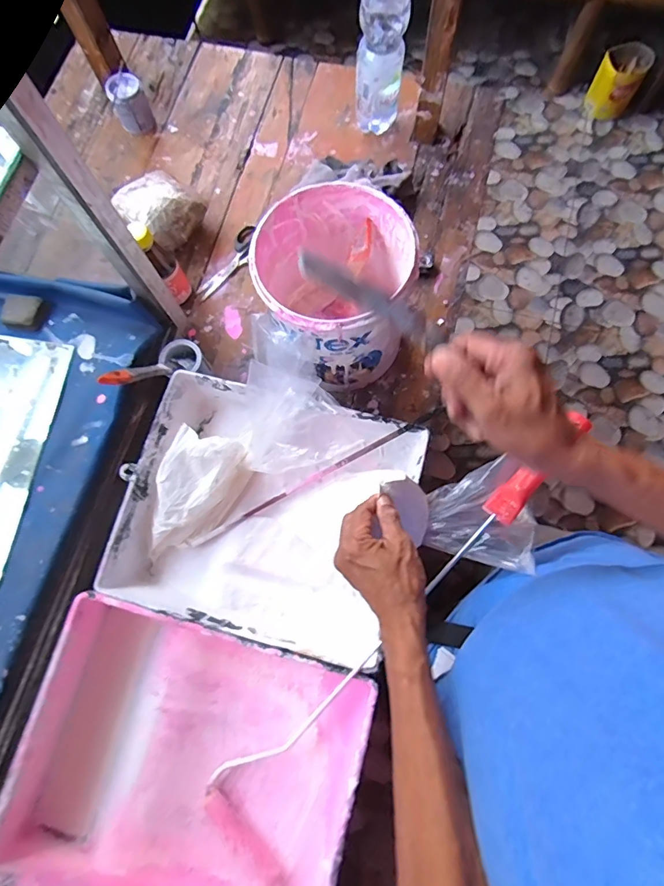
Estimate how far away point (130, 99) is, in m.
0.73
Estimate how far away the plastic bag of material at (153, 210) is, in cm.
69.3
